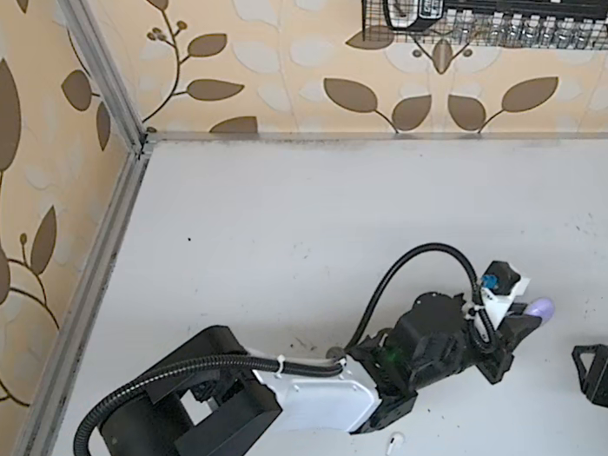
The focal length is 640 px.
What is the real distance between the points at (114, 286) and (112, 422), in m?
0.603
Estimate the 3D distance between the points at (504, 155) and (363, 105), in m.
0.283
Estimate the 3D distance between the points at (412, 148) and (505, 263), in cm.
53.0
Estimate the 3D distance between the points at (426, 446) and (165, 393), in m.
0.464
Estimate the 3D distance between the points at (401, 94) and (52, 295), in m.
0.673
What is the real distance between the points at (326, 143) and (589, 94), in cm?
50.2
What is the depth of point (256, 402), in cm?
47.7
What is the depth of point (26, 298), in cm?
94.0
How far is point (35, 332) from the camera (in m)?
0.889
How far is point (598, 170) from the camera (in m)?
1.217
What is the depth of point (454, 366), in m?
0.735
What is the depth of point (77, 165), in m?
1.068
